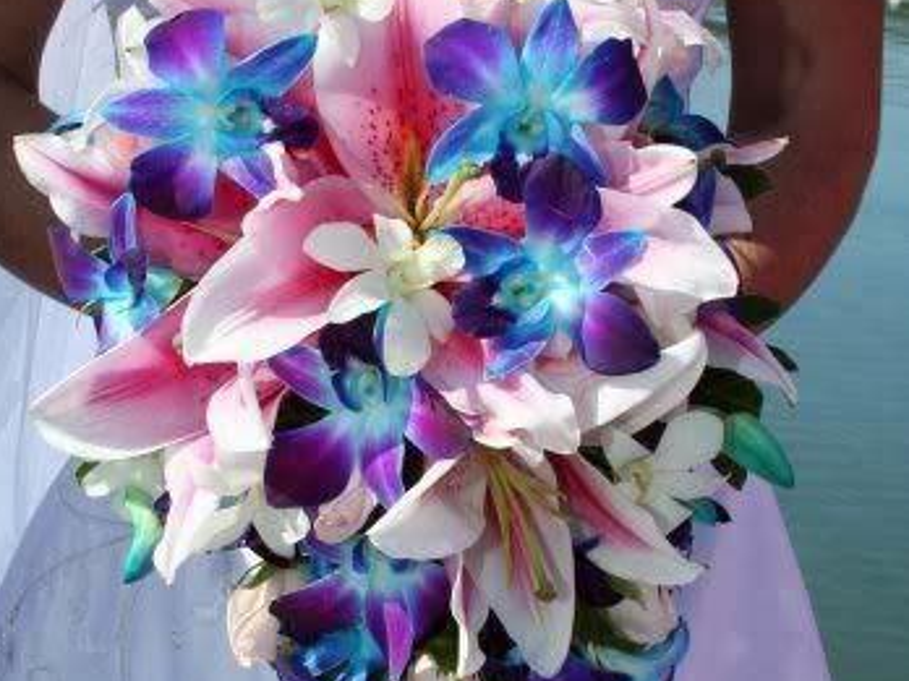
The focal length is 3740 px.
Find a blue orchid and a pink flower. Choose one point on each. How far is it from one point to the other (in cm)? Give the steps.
Blue orchid: at (528, 92), depth ≈ 139.0 cm
Pink flower: at (492, 549), depth ≈ 141.9 cm
Gap across the image ≈ 17.1 cm
Depth gap = 141.9 − 139.0 = 2.9 cm
Straight-line distance = √(gap across the image² + depth gap²) = √(17.1² + 2.9²) = 17.3 cm
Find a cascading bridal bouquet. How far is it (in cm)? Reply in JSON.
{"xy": [427, 408], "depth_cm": 137.9}
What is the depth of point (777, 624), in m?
1.956
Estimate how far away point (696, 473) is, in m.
1.452
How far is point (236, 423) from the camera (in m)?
1.385
